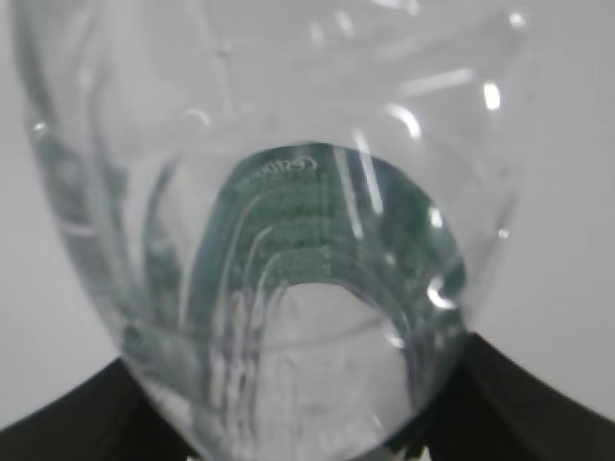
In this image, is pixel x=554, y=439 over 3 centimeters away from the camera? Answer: yep
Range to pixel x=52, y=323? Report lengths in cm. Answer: 35.1 centimeters
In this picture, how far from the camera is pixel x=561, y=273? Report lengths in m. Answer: 0.266 meters
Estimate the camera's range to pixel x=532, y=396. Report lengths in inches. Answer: 3.0 inches
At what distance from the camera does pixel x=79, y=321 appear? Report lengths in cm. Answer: 38.7 centimeters
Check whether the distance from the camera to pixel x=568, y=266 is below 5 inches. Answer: nope
